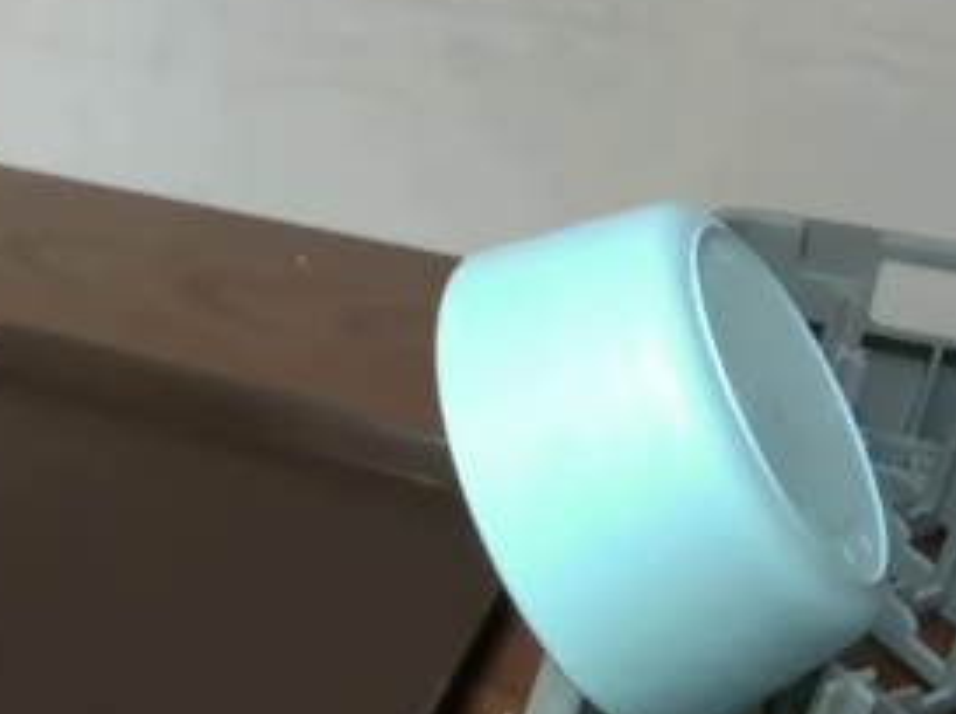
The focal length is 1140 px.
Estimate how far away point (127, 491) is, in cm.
42.1
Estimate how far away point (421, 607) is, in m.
0.38
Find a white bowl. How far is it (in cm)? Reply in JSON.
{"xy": [663, 463], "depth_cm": 20.0}
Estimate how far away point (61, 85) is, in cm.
68.7
